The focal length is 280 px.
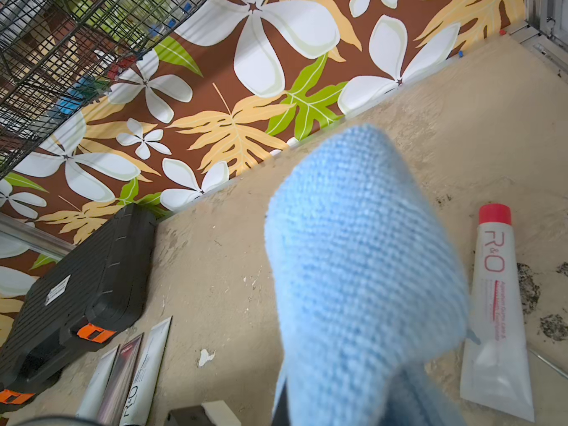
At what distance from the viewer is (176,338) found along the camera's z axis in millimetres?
486

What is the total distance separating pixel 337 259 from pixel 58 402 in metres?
0.760

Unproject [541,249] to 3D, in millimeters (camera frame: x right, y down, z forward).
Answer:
(241, 32, 242)

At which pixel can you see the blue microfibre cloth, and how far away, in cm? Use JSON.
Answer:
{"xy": [362, 260], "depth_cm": 6.0}

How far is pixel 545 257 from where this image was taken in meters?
0.237

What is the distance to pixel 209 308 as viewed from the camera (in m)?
0.474

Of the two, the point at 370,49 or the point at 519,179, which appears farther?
the point at 370,49

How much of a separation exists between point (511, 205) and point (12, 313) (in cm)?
105.4

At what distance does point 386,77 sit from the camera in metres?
0.488

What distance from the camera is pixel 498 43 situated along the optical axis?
1.261ft

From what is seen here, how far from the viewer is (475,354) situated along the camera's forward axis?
0.230m

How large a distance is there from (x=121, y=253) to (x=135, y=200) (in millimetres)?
190

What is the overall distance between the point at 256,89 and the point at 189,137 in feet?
0.591

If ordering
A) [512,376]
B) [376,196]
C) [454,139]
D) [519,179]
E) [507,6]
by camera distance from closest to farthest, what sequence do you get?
[376,196] < [512,376] < [519,179] < [454,139] < [507,6]

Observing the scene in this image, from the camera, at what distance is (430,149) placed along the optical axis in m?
0.368

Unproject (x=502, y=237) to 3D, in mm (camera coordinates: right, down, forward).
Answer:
(201, 21, 240)

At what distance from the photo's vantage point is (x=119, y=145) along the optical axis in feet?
2.047

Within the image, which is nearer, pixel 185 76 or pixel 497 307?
pixel 497 307
